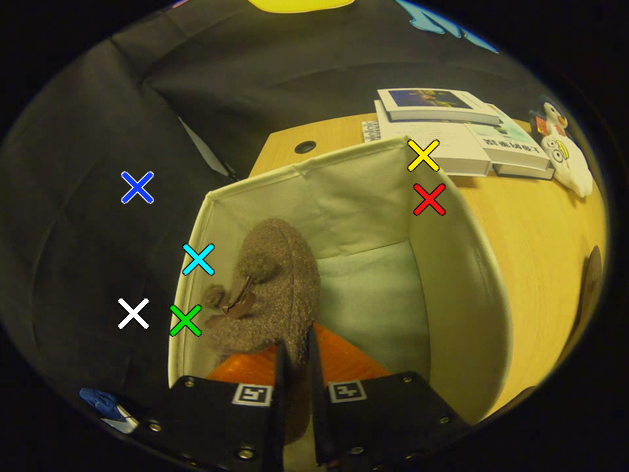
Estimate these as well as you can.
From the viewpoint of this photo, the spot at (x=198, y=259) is 15.8 centimeters away.
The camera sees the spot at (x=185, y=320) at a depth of 12.7 centimeters.
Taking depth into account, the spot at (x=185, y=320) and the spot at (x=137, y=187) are 60.8 centimeters apart.
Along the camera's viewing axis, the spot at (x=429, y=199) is 14.6 centimeters out.
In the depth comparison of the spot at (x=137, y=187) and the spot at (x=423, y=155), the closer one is the spot at (x=423, y=155).
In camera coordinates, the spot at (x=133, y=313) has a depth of 41.9 centimeters.
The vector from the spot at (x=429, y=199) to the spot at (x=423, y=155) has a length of 3.9 centimeters.
